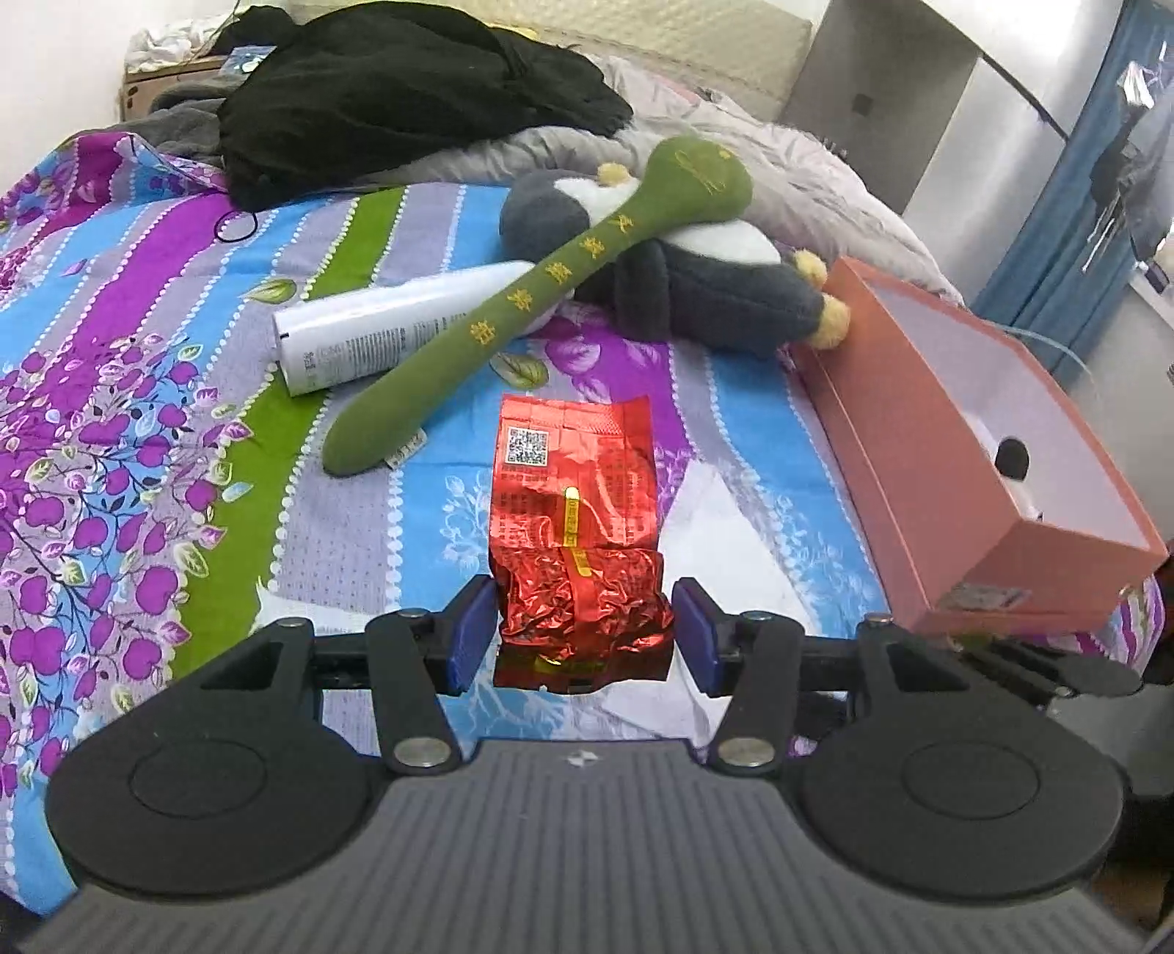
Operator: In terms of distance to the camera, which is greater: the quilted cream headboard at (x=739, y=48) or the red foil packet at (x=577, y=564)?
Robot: quilted cream headboard
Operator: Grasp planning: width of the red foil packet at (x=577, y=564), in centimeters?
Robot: 5.1
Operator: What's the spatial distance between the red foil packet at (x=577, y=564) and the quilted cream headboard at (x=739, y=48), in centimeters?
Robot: 211.2
